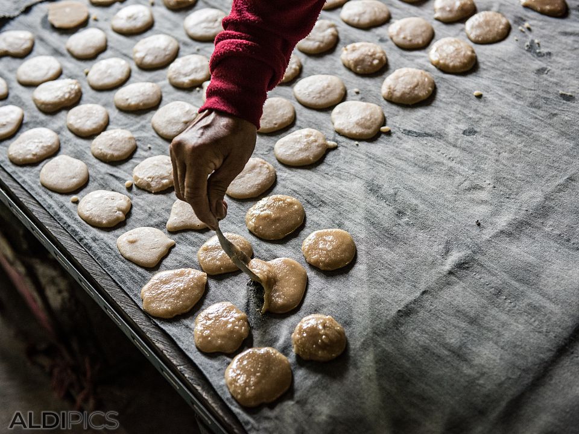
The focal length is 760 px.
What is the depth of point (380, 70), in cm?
96.2
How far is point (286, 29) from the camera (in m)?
0.686
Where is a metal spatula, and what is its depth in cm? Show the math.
Position in the image: (236, 255)
Edge pixels: (215, 228), (260, 284)
Span in the image = sqrt((260 - 215)**2 + (284 - 228)**2) = 72 px
Actual span ~ 6.9 cm
Distance from the camera = focal length * actual span / span in the image = 760 * 6.9 / 72 = 72.8 cm
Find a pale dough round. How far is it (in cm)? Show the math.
Position in the image: (173, 292)
Edge pixels: (143, 305), (206, 278)
Span in the image = sqrt((206 - 143)**2 + (305 - 278)**2) = 69 px
Actual span ~ 6.9 cm
Distance from the camera = focal length * actual span / span in the image = 760 * 6.9 / 69 = 76.0 cm
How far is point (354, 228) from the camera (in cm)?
80.5
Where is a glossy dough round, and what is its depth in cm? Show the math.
Position in the image: (275, 217)
Edge pixels: (246, 224), (303, 209)
Span in the image = sqrt((303 - 246)**2 + (224 - 209)**2) = 59 px
Actual span ~ 6.3 cm
Distance from the camera = focal length * actual span / span in the image = 760 * 6.3 / 59 = 81.2 cm
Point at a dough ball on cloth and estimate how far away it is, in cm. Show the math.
Position in the image: (258, 376)
Edge pixels: (227, 387), (289, 365)
Span in the image = sqrt((289 - 227)**2 + (387 - 365)**2) = 66 px
Actual span ~ 6.0 cm
Distance from the camera = focal length * actual span / span in the image = 760 * 6.0 / 66 = 69.1 cm
